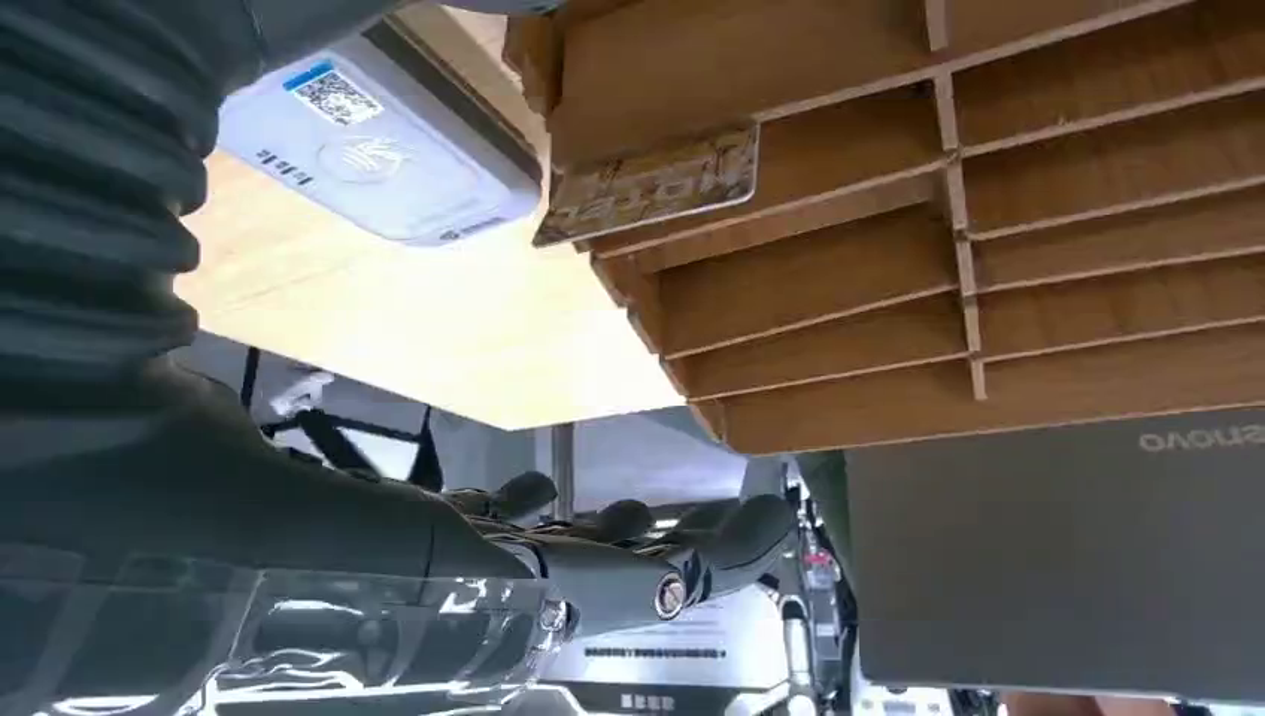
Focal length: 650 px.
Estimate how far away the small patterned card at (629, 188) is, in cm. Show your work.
Actual size ~ 5.3 cm
Edge pixels: (549, 207), (758, 159)
Apparent size = sqrt((758 - 549)**2 + (207 - 159)**2) = 214 px
Depth = focal length * actual size / apparent size = 650 * 5.3 / 214 = 16.1 cm
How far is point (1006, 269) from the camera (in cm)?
18.5
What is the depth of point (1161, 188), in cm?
15.6
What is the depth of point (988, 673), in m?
0.296
